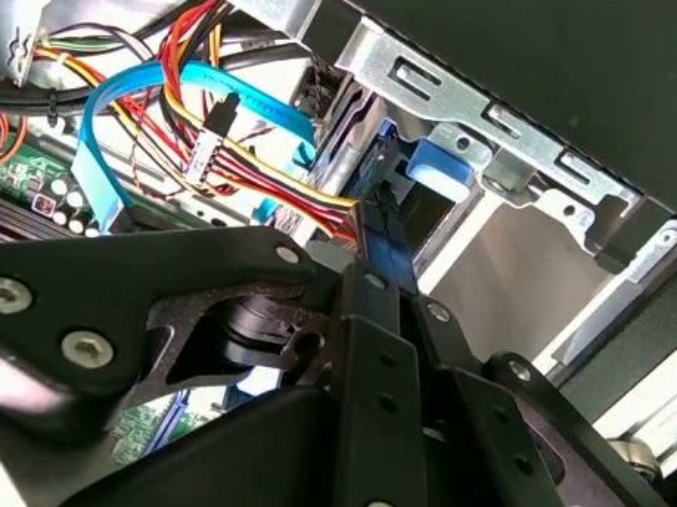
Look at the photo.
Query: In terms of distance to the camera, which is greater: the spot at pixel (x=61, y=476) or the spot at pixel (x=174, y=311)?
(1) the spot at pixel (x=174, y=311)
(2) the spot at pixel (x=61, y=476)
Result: (1)
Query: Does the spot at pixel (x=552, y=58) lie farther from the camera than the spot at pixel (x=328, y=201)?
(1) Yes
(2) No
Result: (2)
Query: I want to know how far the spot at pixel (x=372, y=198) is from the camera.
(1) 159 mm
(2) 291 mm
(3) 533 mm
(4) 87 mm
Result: (1)
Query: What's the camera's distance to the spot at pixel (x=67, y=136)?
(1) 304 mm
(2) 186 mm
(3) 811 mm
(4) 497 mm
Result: (1)
